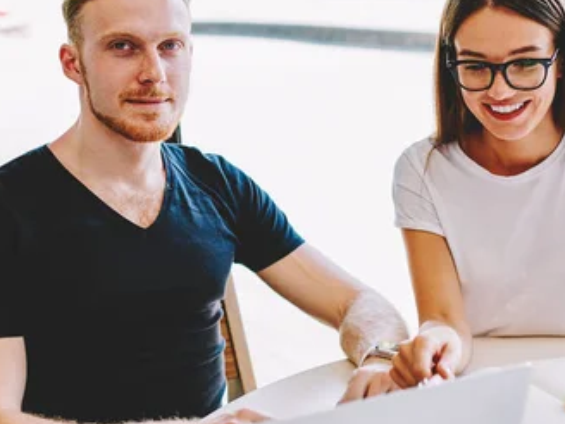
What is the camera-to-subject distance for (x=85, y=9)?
1672 mm

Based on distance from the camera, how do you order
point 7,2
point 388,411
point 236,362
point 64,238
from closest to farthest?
point 388,411
point 64,238
point 236,362
point 7,2

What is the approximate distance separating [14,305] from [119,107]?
354mm

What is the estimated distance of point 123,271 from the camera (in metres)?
1.61

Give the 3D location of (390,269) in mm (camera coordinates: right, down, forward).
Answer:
(342, 183, 3188)

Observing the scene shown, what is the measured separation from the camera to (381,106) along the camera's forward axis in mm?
3045

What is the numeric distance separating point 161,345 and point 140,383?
0.07 meters

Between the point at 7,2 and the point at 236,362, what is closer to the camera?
the point at 236,362

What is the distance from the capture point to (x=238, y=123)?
9.27ft

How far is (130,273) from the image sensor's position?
1.61m

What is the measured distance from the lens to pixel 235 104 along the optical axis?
9.16 ft

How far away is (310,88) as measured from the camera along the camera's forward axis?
2.94 m

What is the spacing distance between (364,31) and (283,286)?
122 cm

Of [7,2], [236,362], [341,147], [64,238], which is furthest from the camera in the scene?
[341,147]

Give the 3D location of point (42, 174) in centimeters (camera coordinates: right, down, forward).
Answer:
(-38, -6, 161)

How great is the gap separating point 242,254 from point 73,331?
15.0 inches

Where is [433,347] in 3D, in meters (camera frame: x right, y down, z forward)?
(0.23, 0.20, 1.49)

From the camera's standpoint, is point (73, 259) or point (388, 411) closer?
point (388, 411)

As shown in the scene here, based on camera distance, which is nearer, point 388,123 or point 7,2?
point 7,2

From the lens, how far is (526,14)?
1749 mm

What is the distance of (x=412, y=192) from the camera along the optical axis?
1.91 meters

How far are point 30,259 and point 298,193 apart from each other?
1.57 m

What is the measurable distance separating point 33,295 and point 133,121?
1.03 feet
